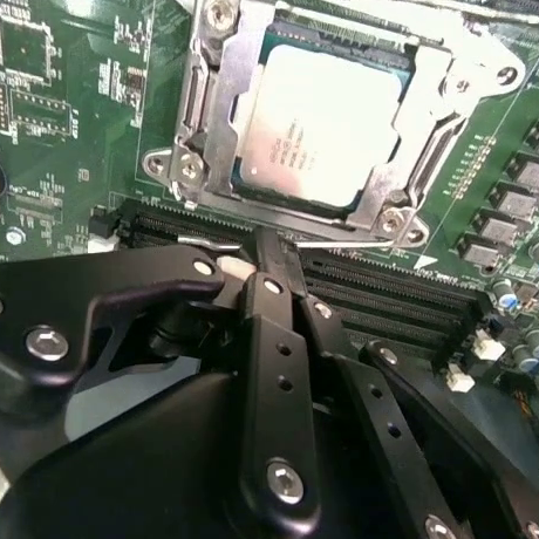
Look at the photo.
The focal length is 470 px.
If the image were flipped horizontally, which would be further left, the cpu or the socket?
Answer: the cpu
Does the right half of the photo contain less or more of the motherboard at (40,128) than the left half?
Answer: less
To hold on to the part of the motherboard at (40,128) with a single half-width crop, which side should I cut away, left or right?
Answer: right
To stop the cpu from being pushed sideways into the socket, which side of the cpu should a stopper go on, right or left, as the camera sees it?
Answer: left
